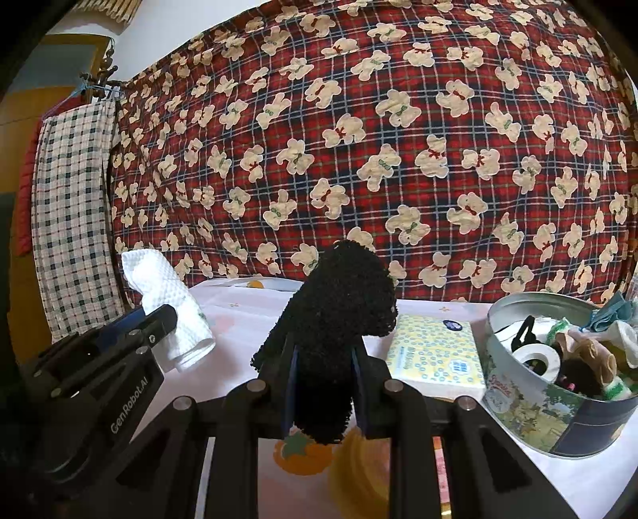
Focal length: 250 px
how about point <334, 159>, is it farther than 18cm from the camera yes
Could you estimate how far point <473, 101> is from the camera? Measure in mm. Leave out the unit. 281
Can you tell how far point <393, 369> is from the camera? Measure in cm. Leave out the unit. 18.5
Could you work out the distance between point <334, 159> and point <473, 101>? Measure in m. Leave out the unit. 0.282
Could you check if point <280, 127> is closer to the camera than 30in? yes
